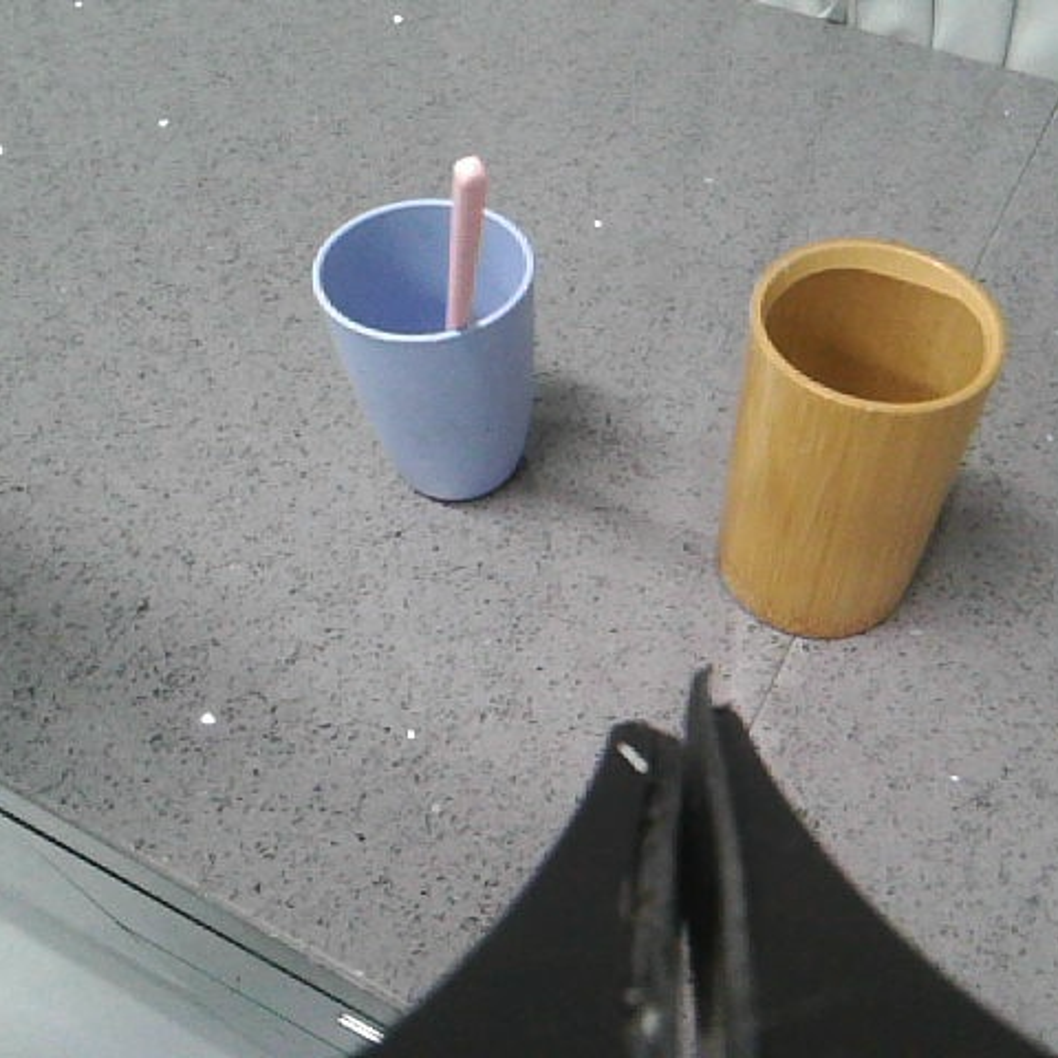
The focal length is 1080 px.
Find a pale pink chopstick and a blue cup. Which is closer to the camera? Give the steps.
Pale pink chopstick: pixel (472, 181), depth ≈ 27.4 cm
Blue cup: pixel (441, 395), depth ≈ 39.3 cm
Depths: 27.4 < 39.3
Answer: pale pink chopstick
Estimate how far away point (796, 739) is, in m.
0.40
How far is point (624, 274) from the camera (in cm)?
55.7
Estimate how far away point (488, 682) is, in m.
0.41
